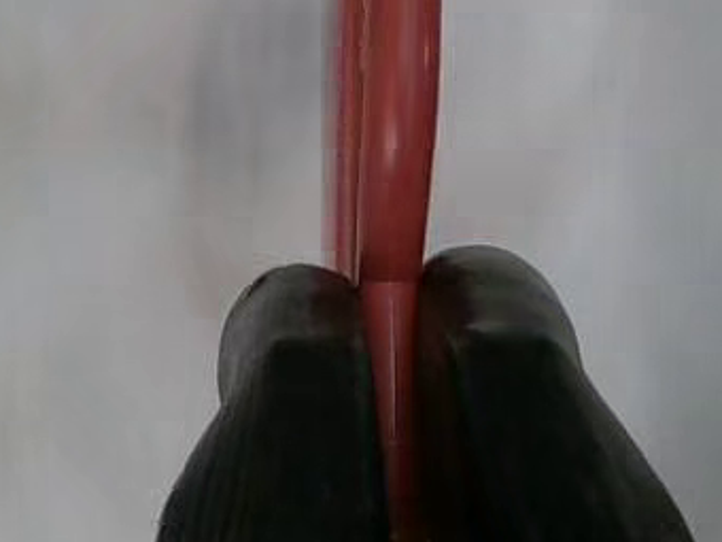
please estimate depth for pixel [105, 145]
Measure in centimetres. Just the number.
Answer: 72.8
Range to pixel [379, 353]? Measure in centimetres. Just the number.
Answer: 8.5
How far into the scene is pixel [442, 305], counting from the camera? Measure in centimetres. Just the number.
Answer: 7.9
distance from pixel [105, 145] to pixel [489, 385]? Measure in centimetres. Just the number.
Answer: 70.9
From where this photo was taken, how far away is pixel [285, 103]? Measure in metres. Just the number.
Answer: 0.714
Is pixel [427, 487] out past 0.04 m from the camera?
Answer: yes
